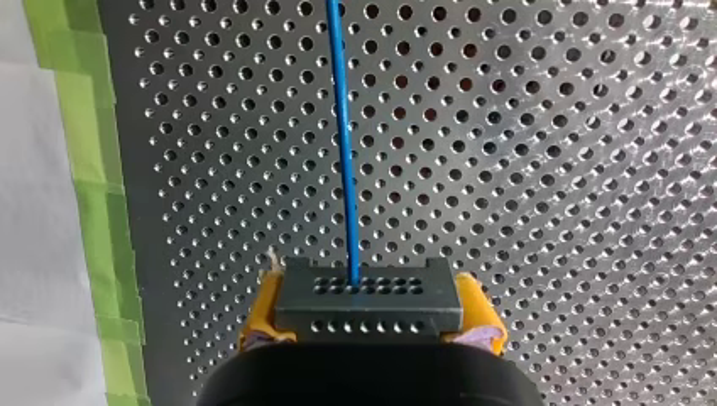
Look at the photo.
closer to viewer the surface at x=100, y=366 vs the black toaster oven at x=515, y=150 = No black toaster oven visible
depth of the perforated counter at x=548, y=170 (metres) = 0.34
